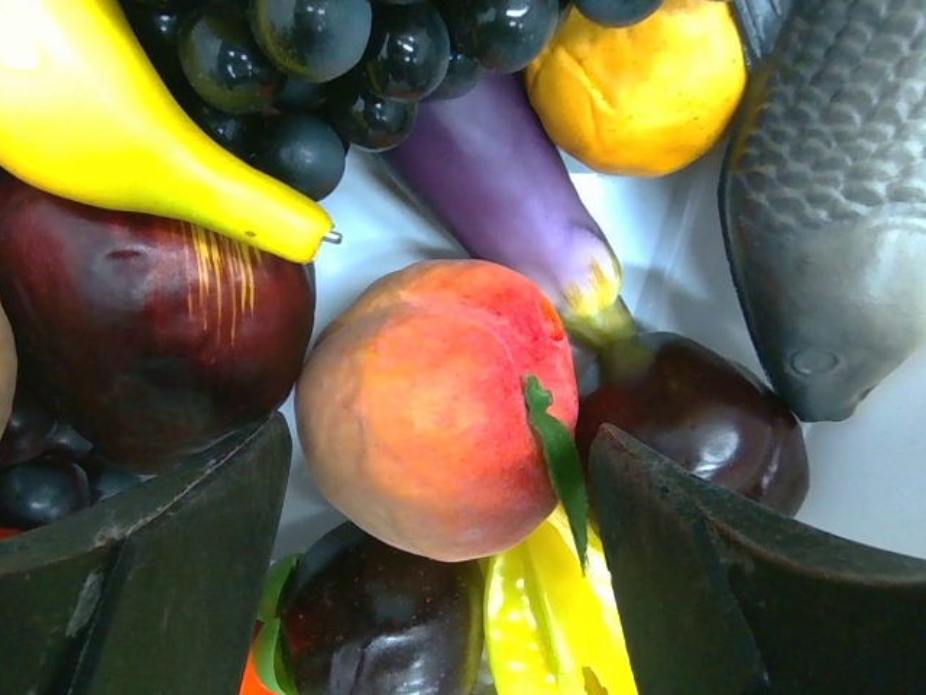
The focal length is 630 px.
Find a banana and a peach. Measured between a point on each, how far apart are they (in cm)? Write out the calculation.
Banana: at (32, 68), depth ≈ 9.2 cm
Peach: at (415, 433), depth ≈ 12.9 cm
Difference across the image ≈ 8.1 cm
Depth difference = 12.9 - 9.2 = 3.7 cm
Distance = √(difference across the image² + depth difference²) = √(8.1² + 3.7²) = 8.9 cm
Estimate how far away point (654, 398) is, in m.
0.153
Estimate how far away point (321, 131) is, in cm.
12.5
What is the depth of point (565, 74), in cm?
13.3
